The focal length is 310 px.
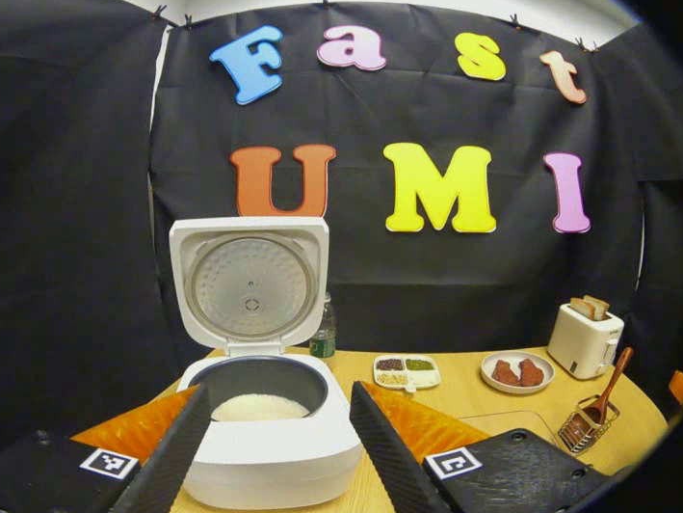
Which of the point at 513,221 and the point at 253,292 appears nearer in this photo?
the point at 253,292

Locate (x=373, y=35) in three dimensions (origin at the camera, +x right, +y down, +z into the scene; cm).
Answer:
(14.2, -80.6, 74.8)

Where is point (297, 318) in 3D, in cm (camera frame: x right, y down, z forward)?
(-6.9, 11.3, 47.8)

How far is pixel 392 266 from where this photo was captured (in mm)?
841

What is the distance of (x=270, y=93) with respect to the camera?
794mm

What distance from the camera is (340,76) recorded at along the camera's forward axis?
0.782 meters

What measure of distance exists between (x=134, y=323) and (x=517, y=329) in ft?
3.818

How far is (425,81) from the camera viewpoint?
77.0 centimetres

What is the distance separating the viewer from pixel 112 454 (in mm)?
54

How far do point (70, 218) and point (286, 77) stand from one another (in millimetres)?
771

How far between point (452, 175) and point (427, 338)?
53.3 cm

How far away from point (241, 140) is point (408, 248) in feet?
1.964

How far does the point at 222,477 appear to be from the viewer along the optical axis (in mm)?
196

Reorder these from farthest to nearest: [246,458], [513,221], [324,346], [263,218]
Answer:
[513,221] > [324,346] > [263,218] > [246,458]

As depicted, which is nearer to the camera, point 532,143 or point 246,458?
point 246,458

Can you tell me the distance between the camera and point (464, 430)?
3.74 inches

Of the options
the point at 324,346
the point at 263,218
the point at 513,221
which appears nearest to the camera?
the point at 263,218

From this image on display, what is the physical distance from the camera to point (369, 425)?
0.389ft

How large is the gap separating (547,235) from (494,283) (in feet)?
0.798

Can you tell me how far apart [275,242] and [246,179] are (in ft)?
1.639

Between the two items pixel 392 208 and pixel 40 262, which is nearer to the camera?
pixel 40 262

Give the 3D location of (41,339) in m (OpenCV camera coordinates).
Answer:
(-0.714, 0.242, 0.450)

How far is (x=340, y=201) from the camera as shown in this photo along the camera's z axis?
82.8 cm
